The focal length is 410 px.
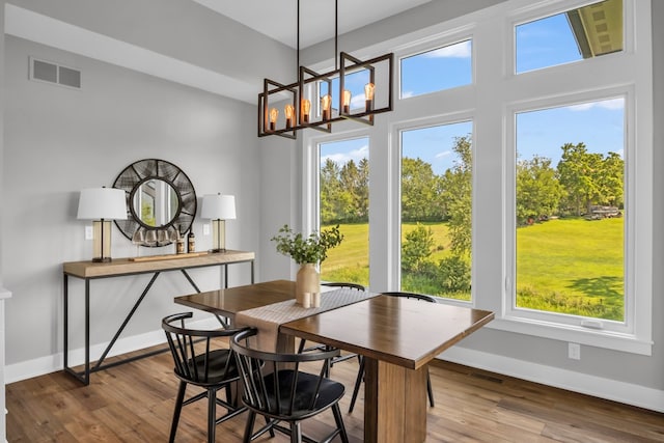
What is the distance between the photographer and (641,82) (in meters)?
2.67

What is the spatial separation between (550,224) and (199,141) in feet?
11.3

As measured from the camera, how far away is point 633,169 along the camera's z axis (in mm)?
2707

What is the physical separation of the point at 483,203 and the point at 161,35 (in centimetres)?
301

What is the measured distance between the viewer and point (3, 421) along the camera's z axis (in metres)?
2.17

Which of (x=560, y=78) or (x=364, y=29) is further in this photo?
(x=364, y=29)

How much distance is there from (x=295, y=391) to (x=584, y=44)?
9.98ft

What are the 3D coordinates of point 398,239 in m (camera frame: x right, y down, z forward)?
(0.64, 0.17, 3.91)

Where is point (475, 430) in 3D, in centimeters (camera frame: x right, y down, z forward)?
(86, 124, 243)

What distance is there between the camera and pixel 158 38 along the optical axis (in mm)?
3393

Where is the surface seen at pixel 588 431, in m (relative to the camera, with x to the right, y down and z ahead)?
(1.52, 1.24, 2.42)

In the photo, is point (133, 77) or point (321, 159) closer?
point (133, 77)

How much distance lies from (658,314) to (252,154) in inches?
160

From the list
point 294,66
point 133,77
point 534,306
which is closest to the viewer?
point 534,306

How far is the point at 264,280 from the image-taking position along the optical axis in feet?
16.2

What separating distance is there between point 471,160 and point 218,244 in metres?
2.71

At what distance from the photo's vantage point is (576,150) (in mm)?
2979

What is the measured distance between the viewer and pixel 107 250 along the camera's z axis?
3.53 m

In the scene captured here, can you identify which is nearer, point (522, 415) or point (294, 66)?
point (522, 415)

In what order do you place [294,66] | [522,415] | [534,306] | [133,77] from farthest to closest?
[294,66], [133,77], [534,306], [522,415]

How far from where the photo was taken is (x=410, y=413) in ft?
7.07

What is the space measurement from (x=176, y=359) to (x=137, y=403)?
3.23 feet

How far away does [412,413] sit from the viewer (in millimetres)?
2174
